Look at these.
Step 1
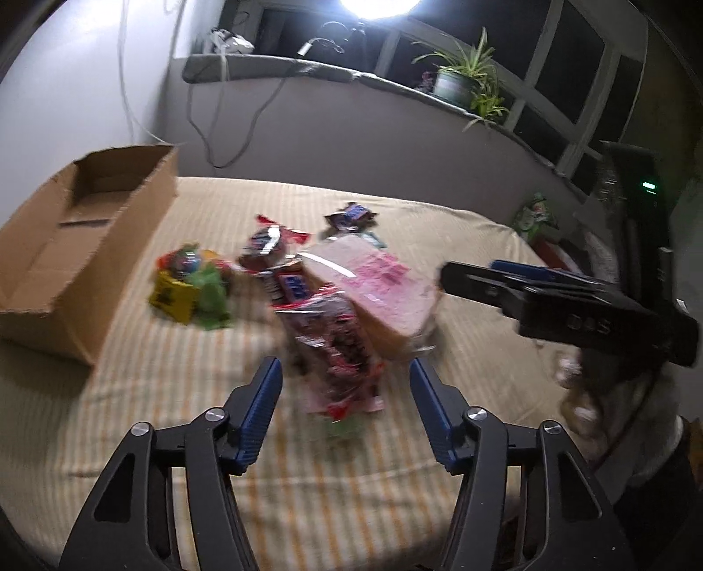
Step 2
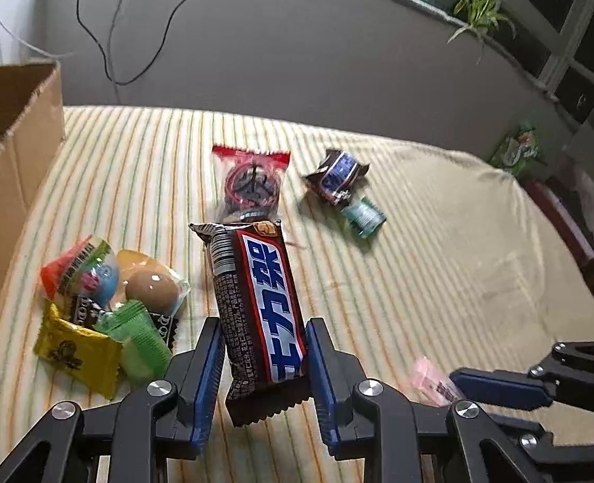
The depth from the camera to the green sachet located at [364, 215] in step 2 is 0.23 metres.
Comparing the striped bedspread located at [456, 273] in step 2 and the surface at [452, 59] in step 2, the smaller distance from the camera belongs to the striped bedspread located at [456, 273] in step 2.
